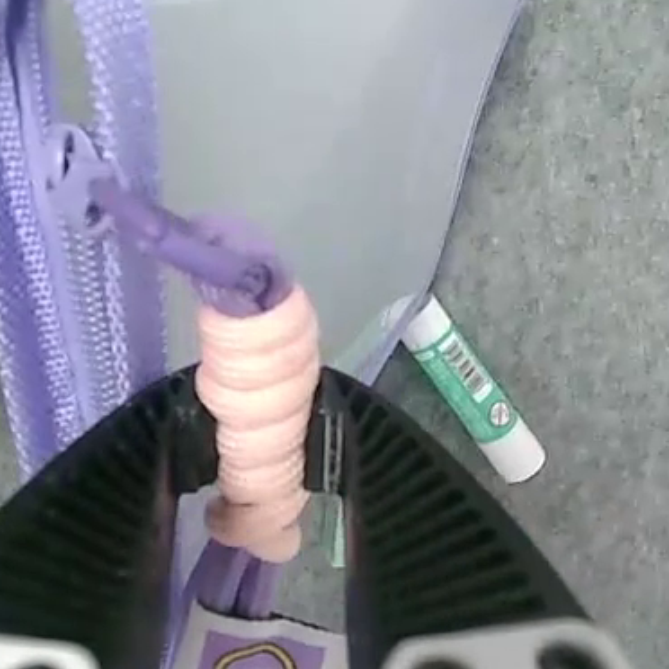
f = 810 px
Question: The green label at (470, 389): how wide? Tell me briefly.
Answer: About 19 mm across.

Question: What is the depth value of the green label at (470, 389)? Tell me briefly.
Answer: It's roughly 318 mm from the lens.

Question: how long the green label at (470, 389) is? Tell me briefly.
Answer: It's about 46 mm long.

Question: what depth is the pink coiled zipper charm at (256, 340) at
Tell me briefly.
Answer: Around 116 mm.

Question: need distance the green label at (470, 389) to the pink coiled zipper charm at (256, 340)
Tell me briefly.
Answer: Looks like 219 mm.

